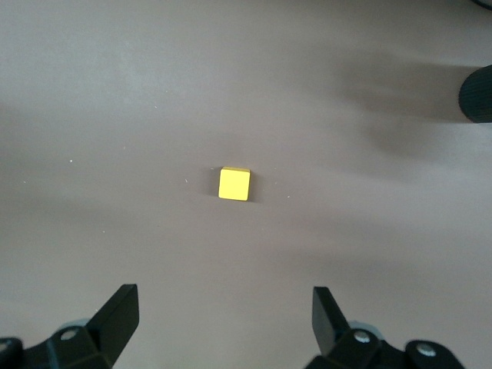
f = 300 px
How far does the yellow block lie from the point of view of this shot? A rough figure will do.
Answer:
approx. 51 cm
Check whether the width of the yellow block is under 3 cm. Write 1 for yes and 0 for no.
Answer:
0
